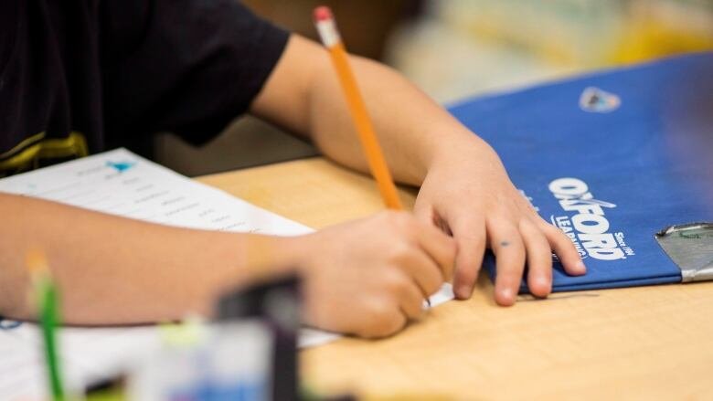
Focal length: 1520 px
i need the depth for the orange pencil at <356, 107>
Measure in centimetres.

98.9

